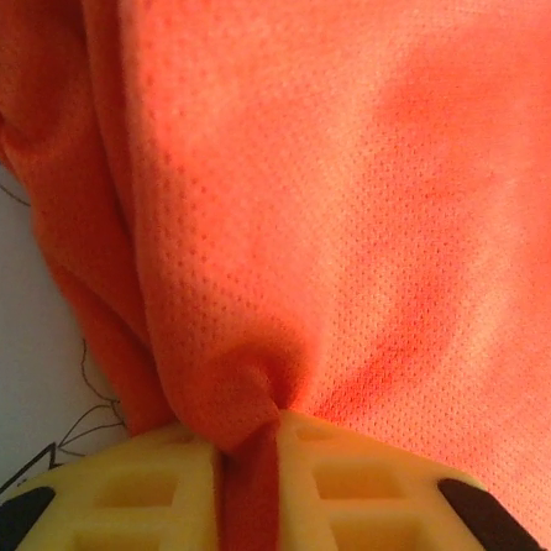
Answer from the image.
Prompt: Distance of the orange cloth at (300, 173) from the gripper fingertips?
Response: 51mm

